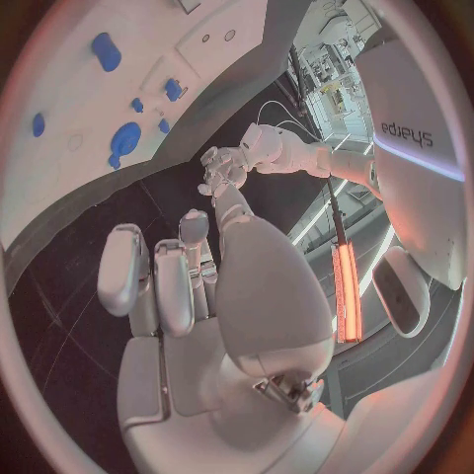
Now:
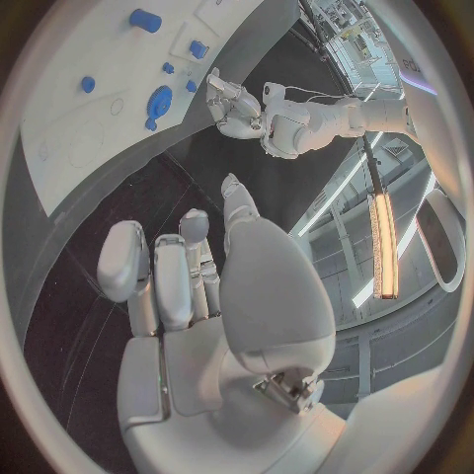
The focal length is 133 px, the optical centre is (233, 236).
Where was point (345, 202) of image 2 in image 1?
[309, 243]
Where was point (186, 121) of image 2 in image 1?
[155, 159]
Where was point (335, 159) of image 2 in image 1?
[301, 205]
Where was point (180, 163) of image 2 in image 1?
[148, 193]
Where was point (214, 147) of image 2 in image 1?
[185, 183]
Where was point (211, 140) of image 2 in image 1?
[183, 175]
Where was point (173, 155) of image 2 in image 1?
[142, 184]
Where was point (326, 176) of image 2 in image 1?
[292, 220]
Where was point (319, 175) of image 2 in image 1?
[285, 219]
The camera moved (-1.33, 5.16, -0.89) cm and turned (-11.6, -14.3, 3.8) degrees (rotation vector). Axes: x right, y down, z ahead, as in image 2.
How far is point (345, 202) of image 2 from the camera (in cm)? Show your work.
In image 1: (309, 243)
Lens distortion: too large to triangulate
Estimated depth ~ 254.8 cm
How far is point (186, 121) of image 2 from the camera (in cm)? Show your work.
In image 1: (155, 159)
Lens distortion: too large to triangulate
Estimated depth ~ 37.4 cm
